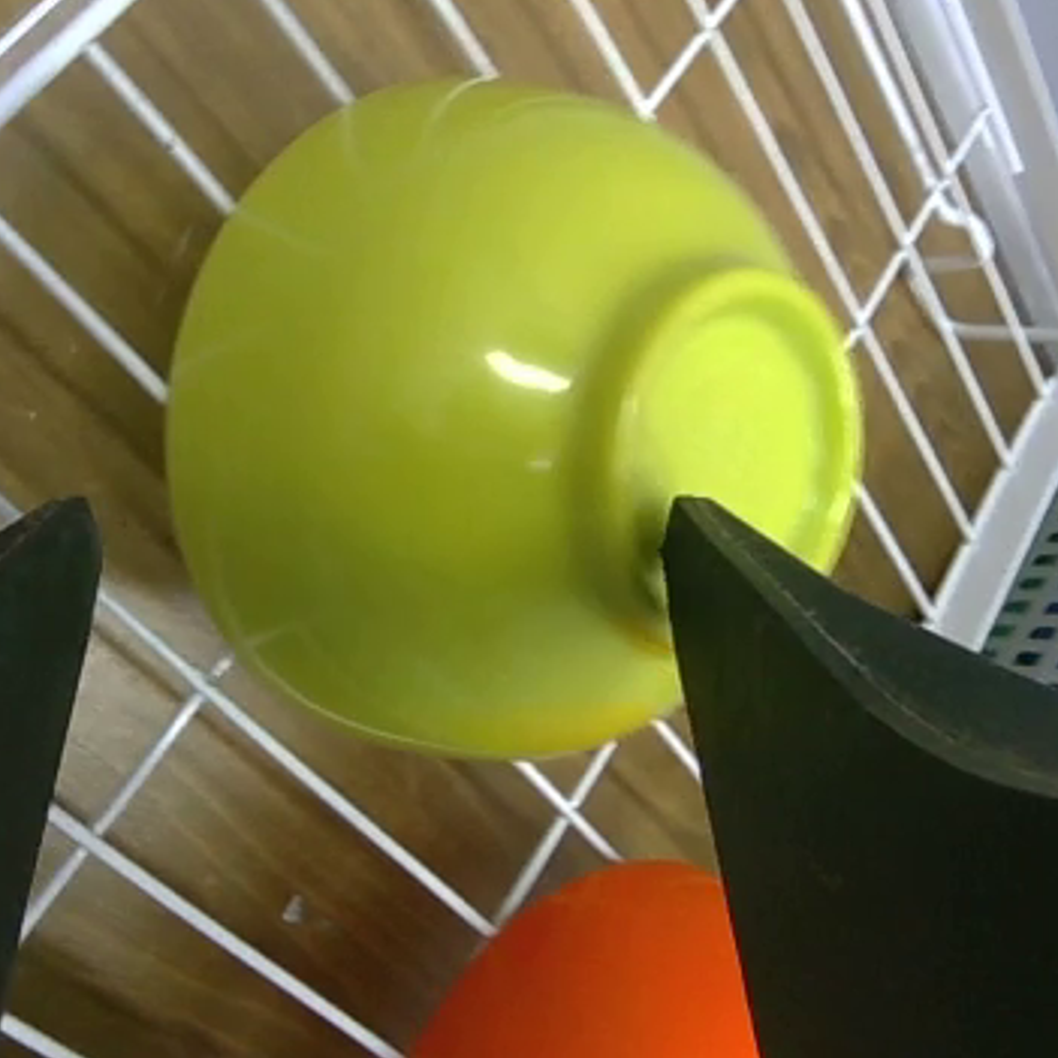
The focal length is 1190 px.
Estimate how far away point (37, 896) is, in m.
0.211
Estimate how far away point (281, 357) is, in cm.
15.5
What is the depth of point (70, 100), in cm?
20.3
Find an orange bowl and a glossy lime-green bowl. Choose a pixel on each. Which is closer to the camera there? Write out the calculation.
Orange bowl: at (607, 984), depth ≈ 20.7 cm
Glossy lime-green bowl: at (492, 321), depth ≈ 14.7 cm
Depths: 14.7 < 20.7
Closer: glossy lime-green bowl
